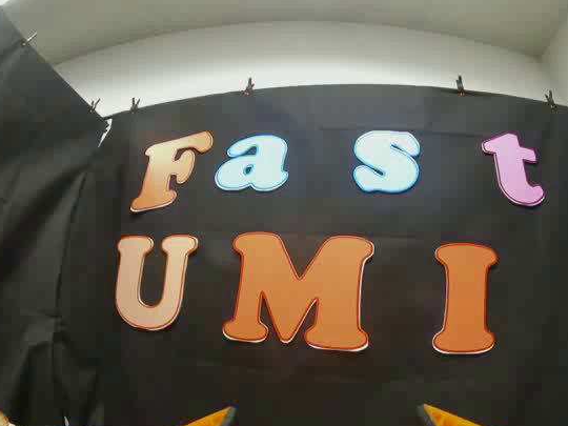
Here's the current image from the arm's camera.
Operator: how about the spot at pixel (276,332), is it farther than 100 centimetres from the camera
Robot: No.
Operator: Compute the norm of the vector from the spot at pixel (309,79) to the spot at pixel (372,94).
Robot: 37.1 centimetres.
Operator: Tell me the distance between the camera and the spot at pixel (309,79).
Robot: 138.4 centimetres.
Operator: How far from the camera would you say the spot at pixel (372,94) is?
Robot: 112.6 centimetres.
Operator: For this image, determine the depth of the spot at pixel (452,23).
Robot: 163.7 centimetres.
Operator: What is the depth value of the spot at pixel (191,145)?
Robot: 119.8 centimetres.
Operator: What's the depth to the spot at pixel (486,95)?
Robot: 103.5 centimetres.
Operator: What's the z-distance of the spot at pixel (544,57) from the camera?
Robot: 161.2 centimetres.
